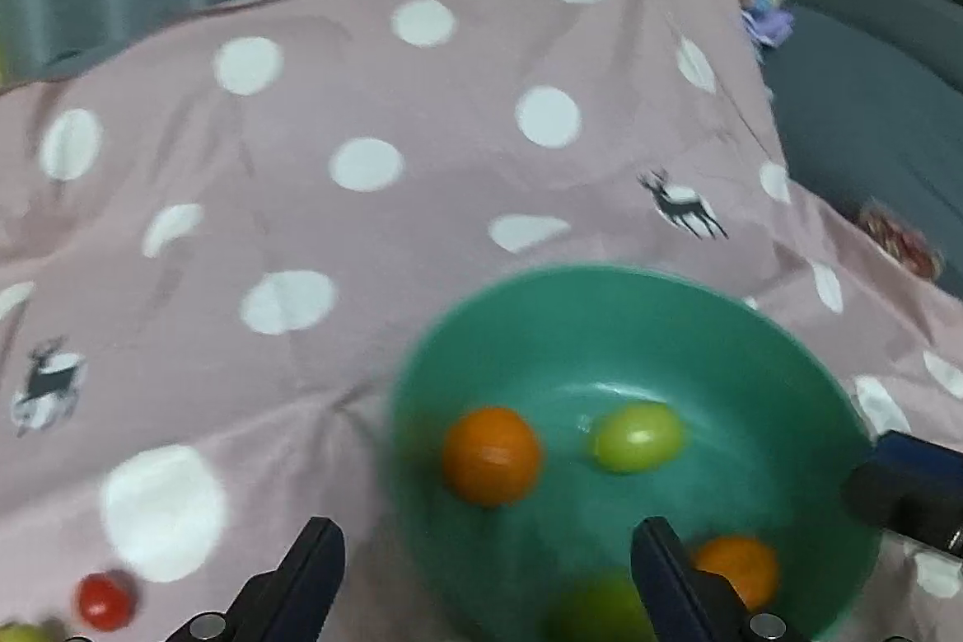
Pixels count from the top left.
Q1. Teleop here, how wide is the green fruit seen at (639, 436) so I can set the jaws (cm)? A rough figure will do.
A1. 5

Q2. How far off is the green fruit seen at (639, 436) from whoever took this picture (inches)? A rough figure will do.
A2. 9

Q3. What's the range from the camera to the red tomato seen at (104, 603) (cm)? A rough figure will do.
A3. 16

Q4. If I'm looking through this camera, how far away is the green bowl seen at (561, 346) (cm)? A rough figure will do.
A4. 27

